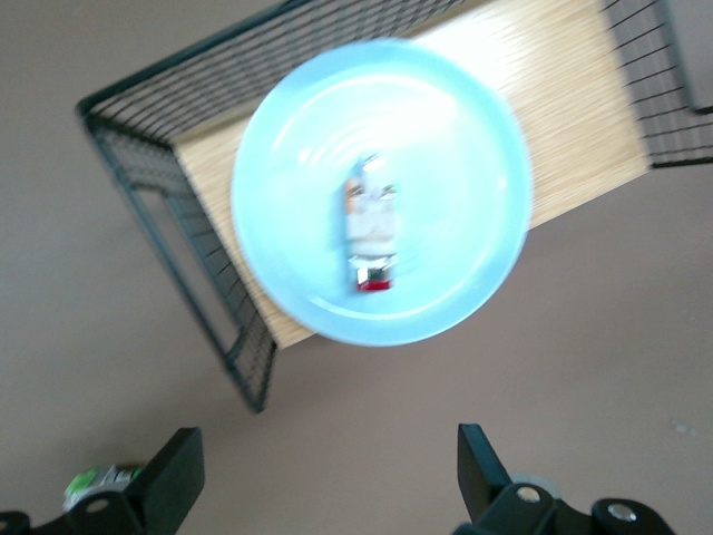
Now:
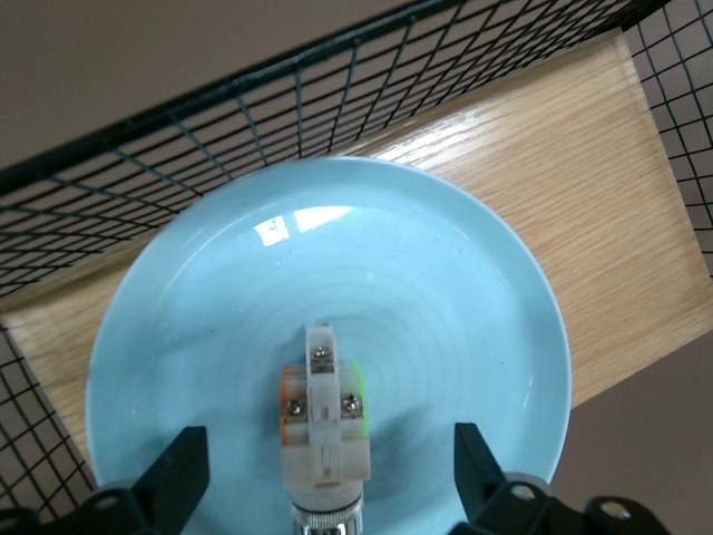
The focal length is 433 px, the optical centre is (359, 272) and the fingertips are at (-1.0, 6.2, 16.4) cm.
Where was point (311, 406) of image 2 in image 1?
[364, 189]
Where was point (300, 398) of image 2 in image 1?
[356, 188]
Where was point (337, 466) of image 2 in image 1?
[378, 227]
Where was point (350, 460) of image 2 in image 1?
[386, 225]
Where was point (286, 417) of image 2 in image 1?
[349, 197]
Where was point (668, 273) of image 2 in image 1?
[609, 133]
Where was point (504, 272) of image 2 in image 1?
[491, 124]
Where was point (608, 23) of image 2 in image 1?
out of view
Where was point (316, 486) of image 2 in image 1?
[367, 239]
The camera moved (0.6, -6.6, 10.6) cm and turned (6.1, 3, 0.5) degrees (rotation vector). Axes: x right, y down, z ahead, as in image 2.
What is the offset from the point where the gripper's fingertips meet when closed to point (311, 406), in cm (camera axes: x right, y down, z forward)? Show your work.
In image 1: (364, 189)
Lens distortion: small
Corrected for the turn = (364, 189) rotated by (-6.1, -3, -0.5) degrees = (341, 236)
Parallax in y = 236 - 406 = -170 px
Pixels from centre = 236 - 272 = -36 px
Depth = (focal length · move down - pixels from centre · move ahead) / parallax = (433 · (-6.6) - (-36) · 10.6) / (-170) = (-2857.8 - (-381.6)) / (-170) = -2476.2 / (-170) = 14.6 cm
Right of the camera = (x - centre x) · depth / focal length = (311 - 359) · 14.6 / 433 = -1.6 cm
Down from the camera = (y - centre y) · depth / focal length = (406 - 272) · 14.6 / 433 = 4.5 cm
From the fingertips = (right, down, depth) - fingertips = (-1.6, 4.5, 14.6) - (-1.0, 6.2, 16.4) = (-0.6, -1.7, -1.8) cm
Between the fingers? no
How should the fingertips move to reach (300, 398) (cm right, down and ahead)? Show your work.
In image 1: (356, 188)
Lens distortion: small
Corrected for the turn = (356, 188) rotated by (-6.1, -3, -0.5) degrees = (333, 235)
Parallax in y = 235 - 398 = -163 px
Pixels from centre = 235 - 272 = -37 px
Depth = (focal length · move down - pixels from centre · move ahead) / parallax = (433 · (-6.6) - (-37) · 10.6) / (-163) = (-2857.8 - (-392.2)) / (-163) = -2465.6 / (-163) = 15.1 cm
Right of the camera = (x - centre x) · depth / focal length = (300 - 359) · 15.1 / 433 = -2.1 cm
Down from the camera = (y - centre y) · depth / focal length = (398 - 272) · 15.1 / 433 = 4.4 cm
From the fingertips = (right, down, depth) - fingertips = (-2.1, 4.4, 15.1) - (-1.0, 6.2, 16.4) = (-1.1, -1.8, -1.3) cm
Between the fingers? no
